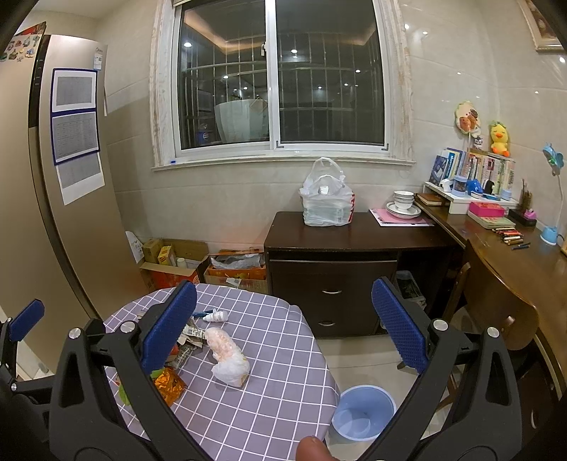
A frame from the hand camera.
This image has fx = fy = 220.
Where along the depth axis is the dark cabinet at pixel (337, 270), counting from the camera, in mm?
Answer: 876 millimetres
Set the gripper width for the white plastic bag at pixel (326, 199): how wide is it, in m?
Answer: 0.245 metres
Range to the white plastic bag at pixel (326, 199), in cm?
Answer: 98.5 centimetres
